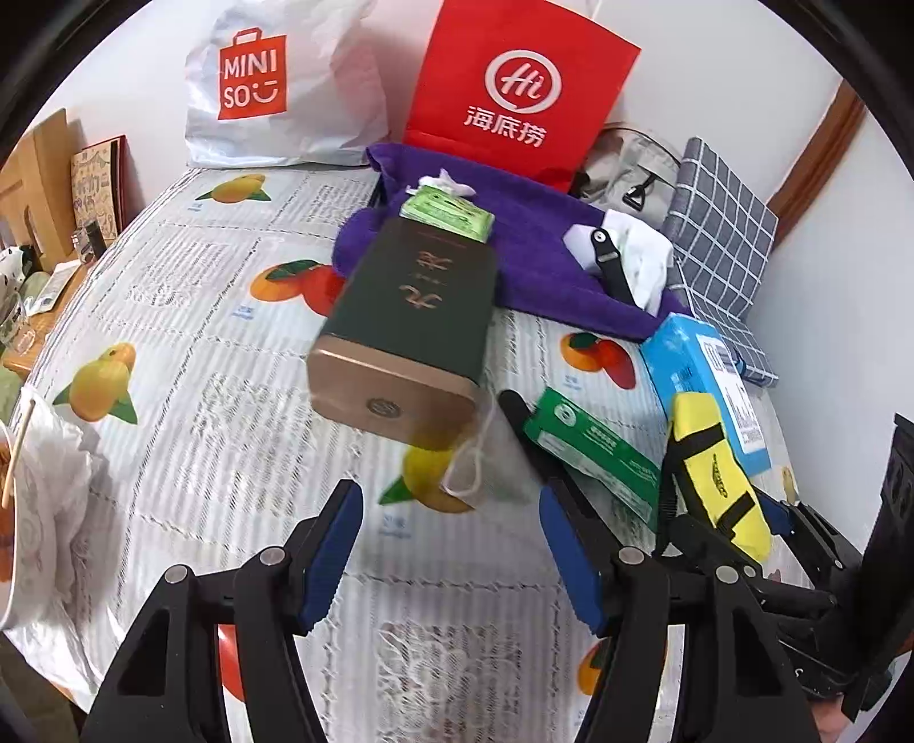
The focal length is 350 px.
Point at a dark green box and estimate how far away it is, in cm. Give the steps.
Pixel: (411, 320)
Edges: (333, 308), (485, 355)
Span in pixels = √((485 - 333)² + (355 - 308)²) = 159 px
Real span ≈ 7.5 cm
Depth = focal length × real span / span in pixels = 350 × 7.5 / 159 = 16.5 cm
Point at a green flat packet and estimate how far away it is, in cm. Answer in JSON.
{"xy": [594, 451], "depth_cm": 21.4}
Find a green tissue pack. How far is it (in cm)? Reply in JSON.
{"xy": [449, 212], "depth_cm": 26.5}
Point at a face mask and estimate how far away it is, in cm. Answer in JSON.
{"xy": [479, 457], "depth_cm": 20.5}
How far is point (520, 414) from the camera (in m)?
0.23
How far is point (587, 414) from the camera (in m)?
0.25
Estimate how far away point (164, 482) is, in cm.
14.0
